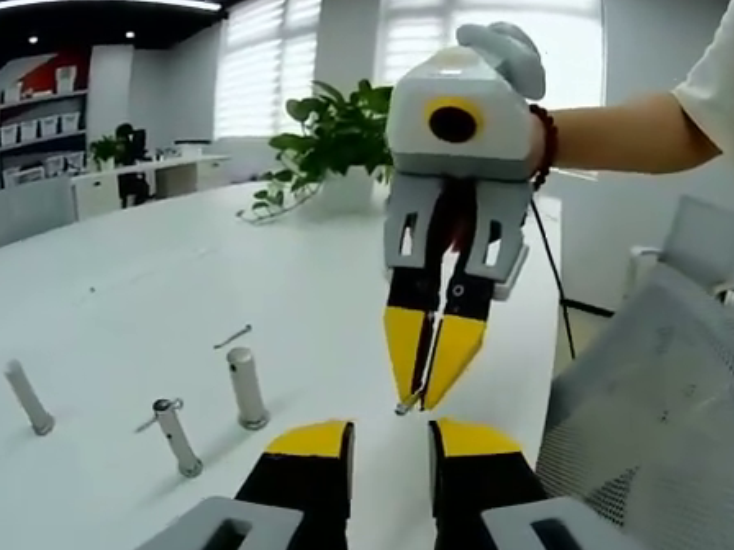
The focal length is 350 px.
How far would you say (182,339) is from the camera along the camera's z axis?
13.28 inches

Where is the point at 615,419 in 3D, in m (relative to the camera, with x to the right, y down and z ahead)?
(0.196, 0.117, 0.207)

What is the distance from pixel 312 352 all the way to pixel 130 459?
206mm

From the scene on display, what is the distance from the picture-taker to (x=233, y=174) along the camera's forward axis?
142.24 inches

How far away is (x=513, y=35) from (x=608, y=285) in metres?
2.375

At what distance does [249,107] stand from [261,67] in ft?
1.506

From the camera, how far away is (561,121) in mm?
218

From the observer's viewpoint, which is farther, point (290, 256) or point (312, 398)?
point (290, 256)

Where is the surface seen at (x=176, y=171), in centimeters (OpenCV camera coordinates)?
(-193.9, -103.7, 302.0)

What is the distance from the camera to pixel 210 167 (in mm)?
2909

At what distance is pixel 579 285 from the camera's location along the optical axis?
6.709 ft

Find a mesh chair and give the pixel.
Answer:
(692, 413)

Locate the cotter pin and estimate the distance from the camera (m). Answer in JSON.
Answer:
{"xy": [405, 405], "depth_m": 0.153}

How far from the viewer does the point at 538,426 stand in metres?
0.250

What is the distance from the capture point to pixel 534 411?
267 millimetres

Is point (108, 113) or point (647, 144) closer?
point (647, 144)

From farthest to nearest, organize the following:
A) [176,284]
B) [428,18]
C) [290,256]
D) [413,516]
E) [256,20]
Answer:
1. [256,20]
2. [428,18]
3. [290,256]
4. [176,284]
5. [413,516]

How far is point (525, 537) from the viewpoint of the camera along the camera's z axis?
0.152ft

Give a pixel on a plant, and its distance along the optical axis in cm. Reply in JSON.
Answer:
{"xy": [338, 141], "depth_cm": 80.0}

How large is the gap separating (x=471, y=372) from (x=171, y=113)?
5442 mm
